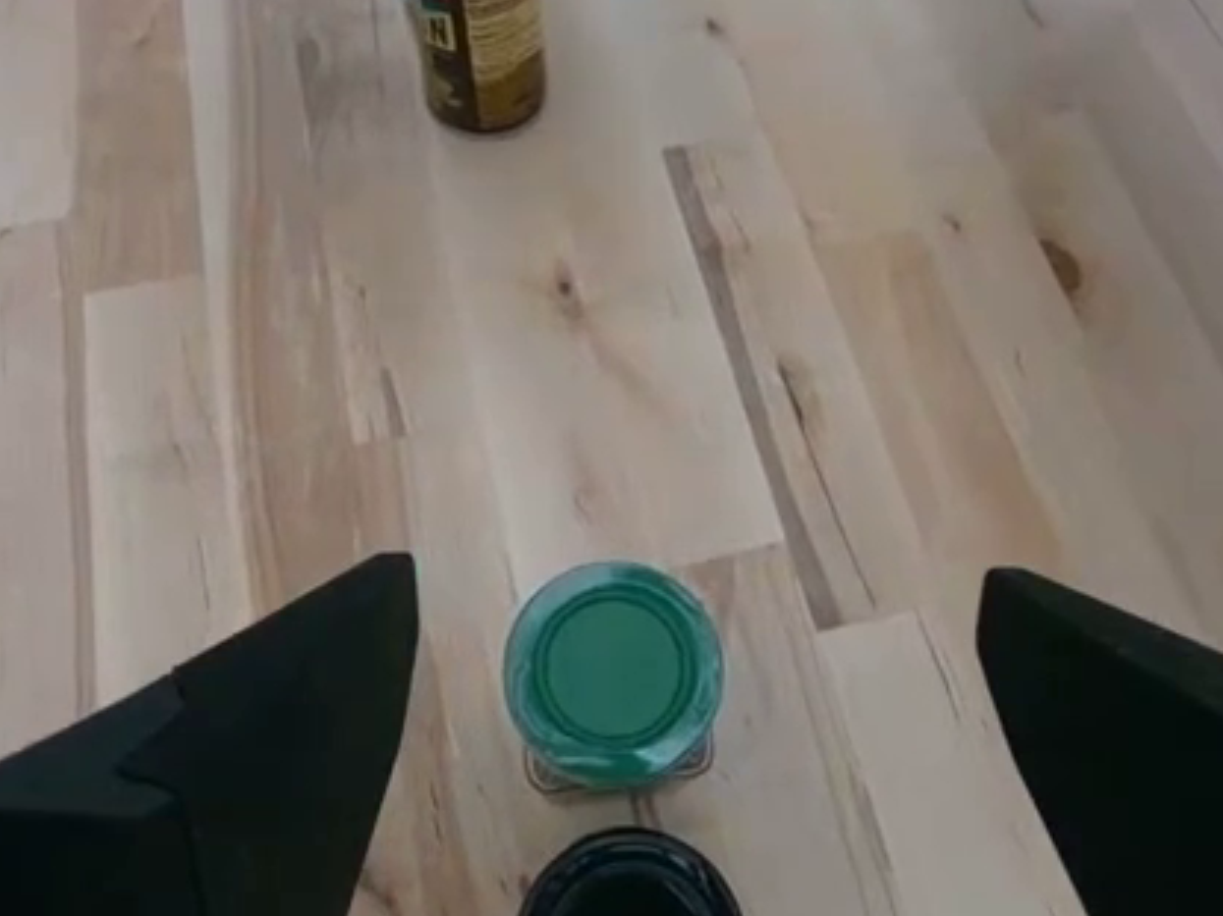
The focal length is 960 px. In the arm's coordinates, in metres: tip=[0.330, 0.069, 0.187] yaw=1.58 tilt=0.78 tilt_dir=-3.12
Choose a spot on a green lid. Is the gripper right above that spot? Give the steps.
Green lid: at (614, 652)
Where the gripper would land: (673, 716)
Gap right in the image ≈ -0.012 m
Gap up in the image ≈ 0.013 m
Image right, in the arm's axes = (cos(yaw), sin(yaw)) = (cos(1.58), sin(1.58)) = (-0.009, 1.000)
Image up, in the arm's axes = (-sin(yaw), cos(yaw)) = (-1.000, -0.009)
Move = gap right × image right + gap up × image up = -0.012 × (-0.009, 1.000) + 0.013 × (-1.000, -0.009) = (-0.013, -0.012) m
New position = tip + move = (0.330, 0.069) + (-0.013, -0.012) = (0.317, 0.057) m
Length of the move = √((-0.013)² + (-0.012)²) = 0.018 m
Lined up (within 0.02 m)? 0.018 < 0.02, so yes
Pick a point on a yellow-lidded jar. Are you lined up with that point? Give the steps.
Yellow-lidded jar: at (487, 30)
Where the gripper would land: (673, 716)
Gap right in the image ≈ -0.056 m
Gap up in the image ≈ 0.235 m
Image right, in the arm's axes = (cos(yaw), sin(yaw)) = (cos(1.58), sin(1.58)) = (-0.009, 1.000)
Image up, in the arm's axes = (-sin(yaw), cos(yaw)) = (-1.000, -0.009)
Move = gap right × image right + gap up × image up = -0.056 × (-0.009, 1.000) + 0.235 × (-1.000, -0.009) = (-0.234, -0.058) m
New position = tip + move = (0.330, 0.069) + (-0.234, -0.058) = (0.096, 0.011) m
Length of the move = √((-0.234)² + (-0.058)²) = 0.241 m
Lined up (within 0.02 m)? 0.241 ≥ 0.02, so no
